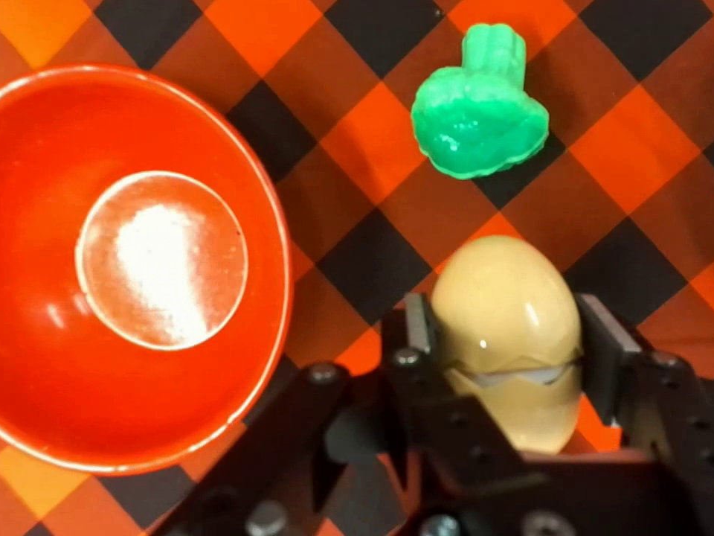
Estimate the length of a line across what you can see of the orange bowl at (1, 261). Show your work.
Real size ≈ 15.7 cm
Opposite edges: (106, 65), (106, 475)
Size in pixels = 475 − 65 = 410 px
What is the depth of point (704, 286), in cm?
24.0
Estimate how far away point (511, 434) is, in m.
0.15
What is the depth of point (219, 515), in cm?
8.2
